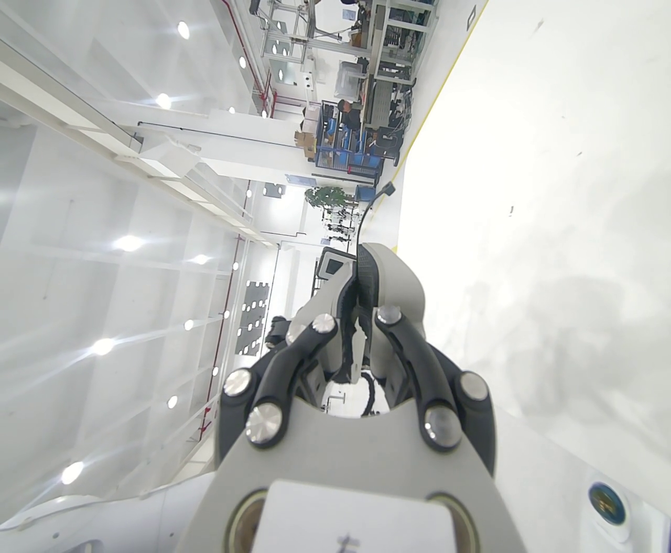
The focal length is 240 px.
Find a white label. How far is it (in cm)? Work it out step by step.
Pixel: (304, 517)
Edge pixels: (261, 516), (450, 516)
Size in pixels = 450 - 261 = 189 px
True size ≈ 3.6 cm
Depth = focal length * true size / size in pixels = 240 * 3.6 / 189 = 4.6 cm
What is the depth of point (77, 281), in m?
3.801
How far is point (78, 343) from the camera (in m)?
3.829
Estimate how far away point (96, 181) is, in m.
4.059
